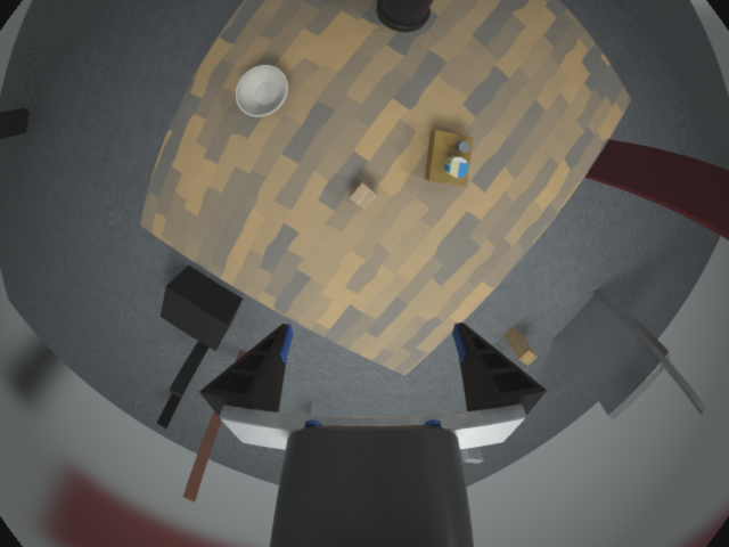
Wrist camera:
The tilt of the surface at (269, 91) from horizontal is 0°.
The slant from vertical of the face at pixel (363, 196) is 90°.
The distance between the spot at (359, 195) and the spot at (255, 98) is 25.4 centimetres.
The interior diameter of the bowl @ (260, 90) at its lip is 8.5 centimetres.
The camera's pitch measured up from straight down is 28°.
